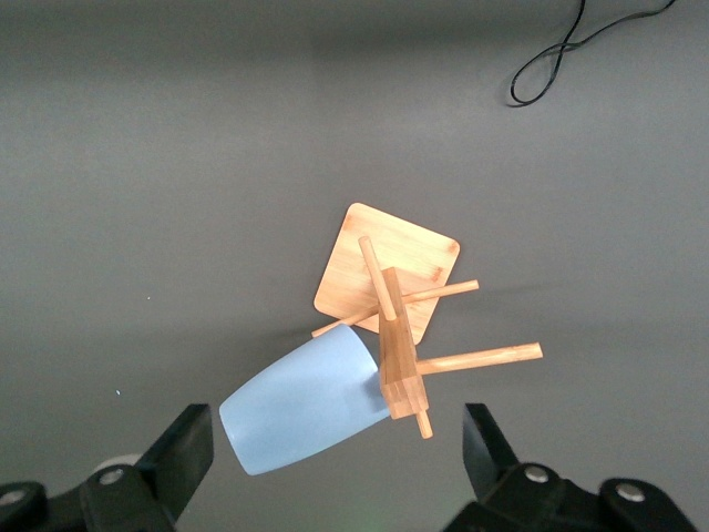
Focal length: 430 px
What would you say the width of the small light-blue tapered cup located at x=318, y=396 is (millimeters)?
69

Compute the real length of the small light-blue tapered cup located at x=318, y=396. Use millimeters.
109

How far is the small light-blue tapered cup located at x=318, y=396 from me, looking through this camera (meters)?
0.290

